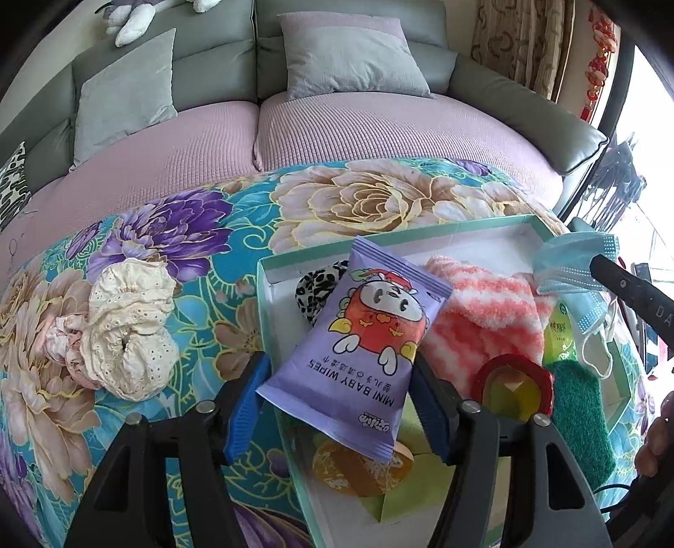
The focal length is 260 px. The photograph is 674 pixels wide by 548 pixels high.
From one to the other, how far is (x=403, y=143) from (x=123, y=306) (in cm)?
43.7

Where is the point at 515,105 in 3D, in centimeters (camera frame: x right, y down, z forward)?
(58.9, -60.4, 52.5)

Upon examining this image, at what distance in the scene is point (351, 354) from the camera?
0.358ft

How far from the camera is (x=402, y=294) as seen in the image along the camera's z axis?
4.85 inches

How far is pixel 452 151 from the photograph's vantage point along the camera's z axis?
0.38 meters

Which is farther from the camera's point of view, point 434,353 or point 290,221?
point 290,221

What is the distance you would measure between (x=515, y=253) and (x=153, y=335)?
33.3 cm

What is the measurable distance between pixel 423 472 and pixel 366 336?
9.3 centimetres

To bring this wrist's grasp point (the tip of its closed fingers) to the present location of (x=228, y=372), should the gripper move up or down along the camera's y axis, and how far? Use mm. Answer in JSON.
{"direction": "down", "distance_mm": 22}

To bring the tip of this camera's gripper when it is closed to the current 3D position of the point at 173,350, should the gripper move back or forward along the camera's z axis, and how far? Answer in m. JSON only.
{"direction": "forward", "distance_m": 0.026}

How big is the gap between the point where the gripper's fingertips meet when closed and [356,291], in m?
0.04

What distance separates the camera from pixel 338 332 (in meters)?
0.12

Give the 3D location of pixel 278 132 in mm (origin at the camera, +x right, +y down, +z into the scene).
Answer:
(-107, -296, 412)

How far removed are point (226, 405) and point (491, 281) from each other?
15.8 centimetres

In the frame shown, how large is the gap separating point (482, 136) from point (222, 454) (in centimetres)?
65.0

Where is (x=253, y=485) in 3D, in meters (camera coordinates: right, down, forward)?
(-0.052, 0.123, 0.123)

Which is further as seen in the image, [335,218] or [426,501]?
[335,218]

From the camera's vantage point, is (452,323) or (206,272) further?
(206,272)

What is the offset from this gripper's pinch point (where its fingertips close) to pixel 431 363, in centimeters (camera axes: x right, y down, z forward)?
(6.2, 1.2, 2.5)

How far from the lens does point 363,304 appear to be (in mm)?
121

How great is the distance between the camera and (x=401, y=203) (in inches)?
10.40

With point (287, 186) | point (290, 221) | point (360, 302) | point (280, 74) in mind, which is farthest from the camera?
point (280, 74)

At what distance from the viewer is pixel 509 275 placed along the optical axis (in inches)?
8.07

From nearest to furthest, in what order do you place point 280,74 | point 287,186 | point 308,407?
1. point 308,407
2. point 287,186
3. point 280,74

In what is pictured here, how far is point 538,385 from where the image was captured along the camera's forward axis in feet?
0.35

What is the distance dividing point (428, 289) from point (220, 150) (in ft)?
1.39

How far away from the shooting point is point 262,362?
0.11m
